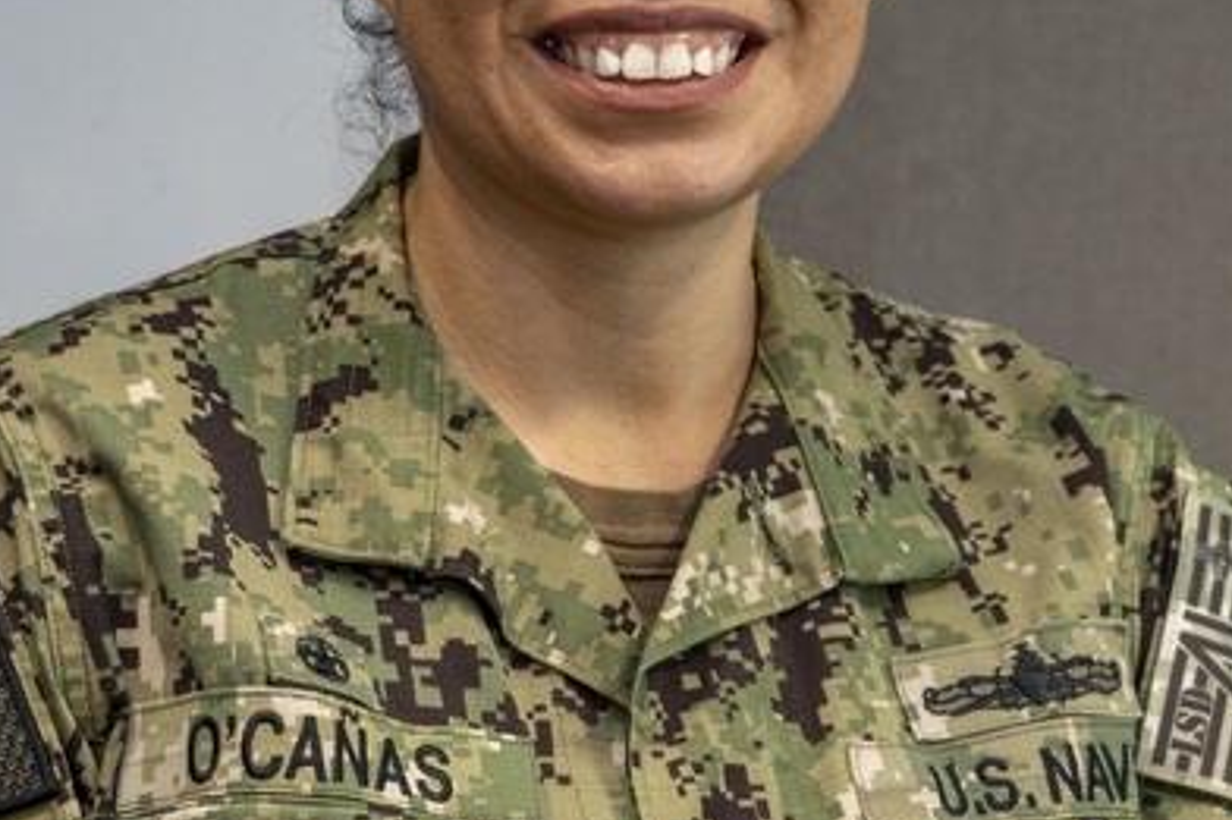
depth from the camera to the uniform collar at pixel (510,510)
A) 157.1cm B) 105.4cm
A)

